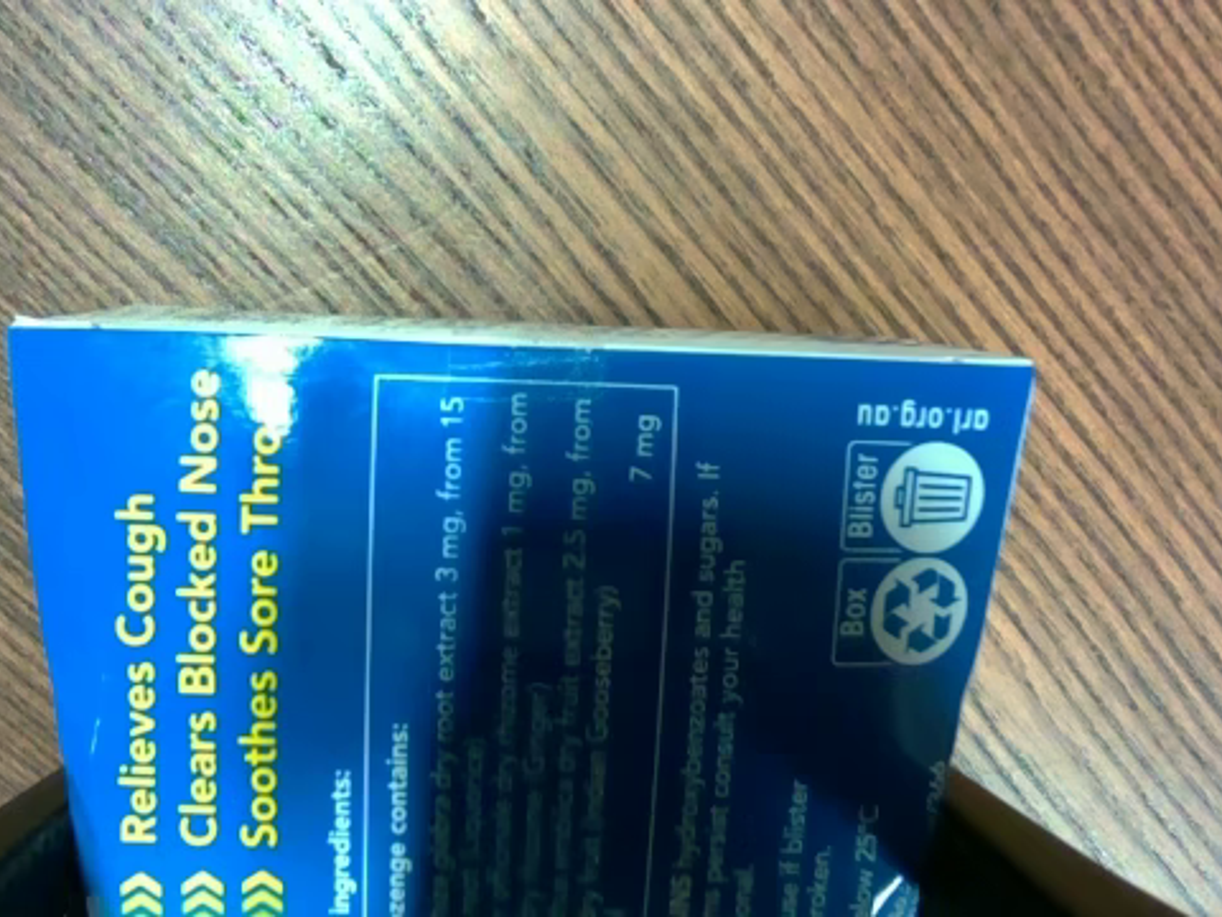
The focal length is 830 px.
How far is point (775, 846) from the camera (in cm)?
7.0
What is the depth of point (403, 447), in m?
0.06
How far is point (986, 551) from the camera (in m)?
0.07
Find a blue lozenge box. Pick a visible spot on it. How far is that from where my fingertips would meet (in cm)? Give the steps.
Where the fingertips would meet: pixel (505, 753), depth ≈ 9.5 cm
Blue lozenge box: pixel (515, 594), depth ≈ 6.6 cm
Ahead = object depth − fingertip depth = 6.6 − 9.5 = -2.9 cm
Right of the fingertips ≈ 0.1 cm
Down from the fingertips ≈ -2.3 cm
Total distance = √(ahead² + right² + down²) = √((-2.9)² + 0.1² + (-2.3)²) = 3.7 cm
